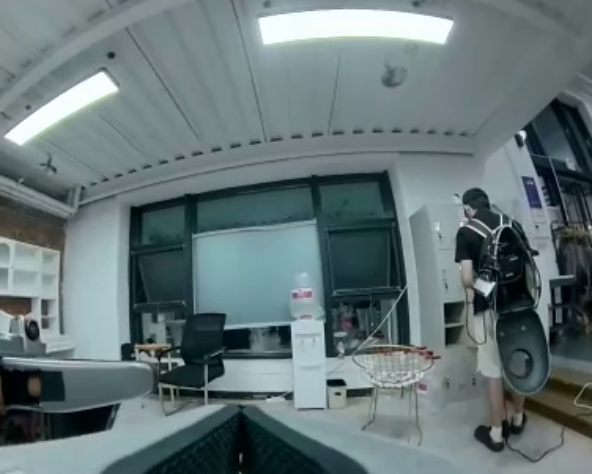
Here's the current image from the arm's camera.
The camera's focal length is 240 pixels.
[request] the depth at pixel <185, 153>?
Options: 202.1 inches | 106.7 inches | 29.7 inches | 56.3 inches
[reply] 106.7 inches
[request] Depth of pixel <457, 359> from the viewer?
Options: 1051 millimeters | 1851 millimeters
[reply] 1851 millimeters
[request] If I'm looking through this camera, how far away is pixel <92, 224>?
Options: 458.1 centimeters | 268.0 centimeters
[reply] 268.0 centimeters
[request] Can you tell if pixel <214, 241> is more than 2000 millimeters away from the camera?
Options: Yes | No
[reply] Yes
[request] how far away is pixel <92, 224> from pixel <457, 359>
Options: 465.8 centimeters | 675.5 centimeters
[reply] 465.8 centimeters
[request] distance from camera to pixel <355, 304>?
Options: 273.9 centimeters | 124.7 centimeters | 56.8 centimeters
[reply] 273.9 centimeters
